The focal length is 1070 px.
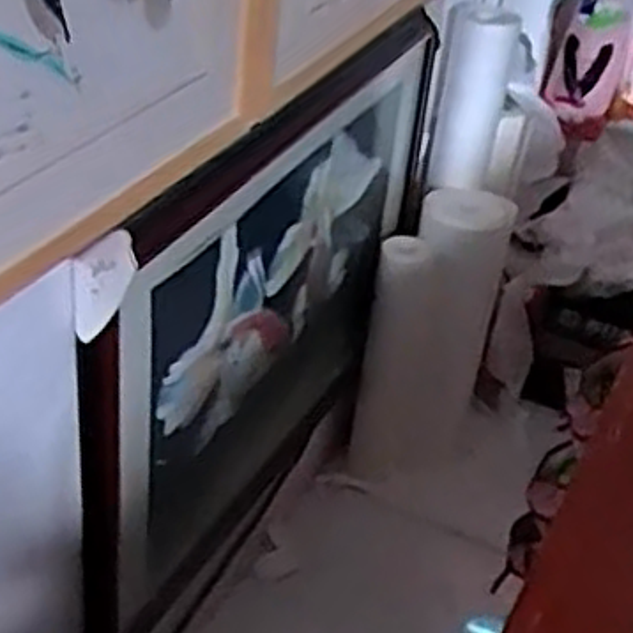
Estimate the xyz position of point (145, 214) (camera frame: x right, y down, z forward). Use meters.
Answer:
(-0.178, -0.106, 1.102)

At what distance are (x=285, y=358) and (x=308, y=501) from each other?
53.4cm

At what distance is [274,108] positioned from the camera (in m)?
1.26

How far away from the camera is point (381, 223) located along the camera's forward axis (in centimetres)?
188.4

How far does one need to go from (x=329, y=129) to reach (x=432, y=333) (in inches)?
22.44

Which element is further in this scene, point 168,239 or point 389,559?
point 389,559

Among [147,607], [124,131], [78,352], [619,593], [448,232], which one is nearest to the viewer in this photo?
[619,593]

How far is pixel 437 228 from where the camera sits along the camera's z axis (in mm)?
1843

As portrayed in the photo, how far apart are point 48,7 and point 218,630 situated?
4.248 ft

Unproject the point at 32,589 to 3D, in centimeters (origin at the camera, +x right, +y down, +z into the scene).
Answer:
(-30.4, 29.3, 112.0)

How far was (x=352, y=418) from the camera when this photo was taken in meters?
2.02

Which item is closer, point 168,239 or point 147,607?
point 168,239

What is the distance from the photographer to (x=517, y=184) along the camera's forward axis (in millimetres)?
2067

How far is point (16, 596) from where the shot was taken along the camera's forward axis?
1074 mm

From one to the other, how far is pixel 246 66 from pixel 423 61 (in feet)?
2.24

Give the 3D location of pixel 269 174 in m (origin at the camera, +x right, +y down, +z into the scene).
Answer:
(-0.059, -0.177, 1.328)

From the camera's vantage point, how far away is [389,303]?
6.271 feet

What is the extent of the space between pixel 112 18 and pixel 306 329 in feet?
2.81

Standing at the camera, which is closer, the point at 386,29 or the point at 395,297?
the point at 386,29

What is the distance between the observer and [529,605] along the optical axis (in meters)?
0.79

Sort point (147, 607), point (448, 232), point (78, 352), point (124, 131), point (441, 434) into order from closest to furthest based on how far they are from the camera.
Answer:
point (124, 131) < point (78, 352) < point (147, 607) < point (448, 232) < point (441, 434)

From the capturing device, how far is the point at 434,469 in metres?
2.12

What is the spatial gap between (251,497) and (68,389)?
679mm
